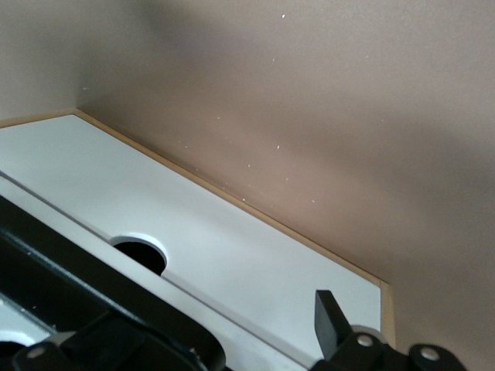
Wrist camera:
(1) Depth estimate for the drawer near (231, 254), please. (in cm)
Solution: Approx. 20.5 centimeters.
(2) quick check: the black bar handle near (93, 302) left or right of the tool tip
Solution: Left.
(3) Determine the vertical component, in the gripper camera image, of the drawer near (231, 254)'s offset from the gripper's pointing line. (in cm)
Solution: Up: 0.8 centimeters.
